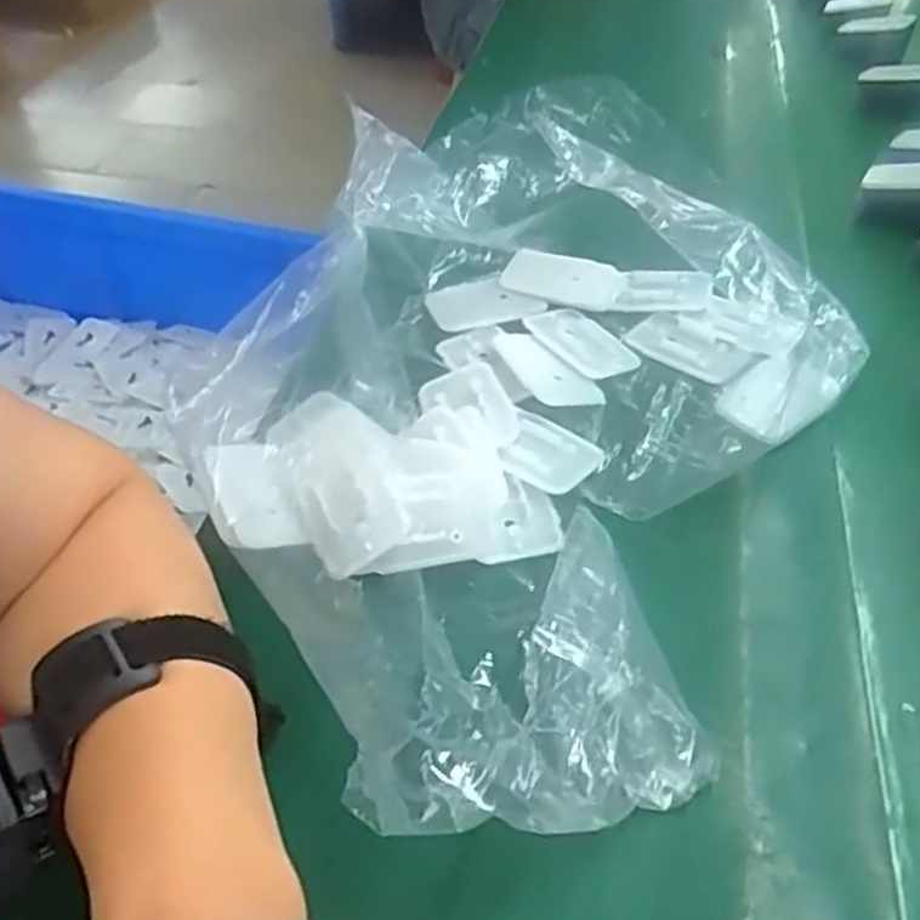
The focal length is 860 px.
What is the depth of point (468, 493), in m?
0.335
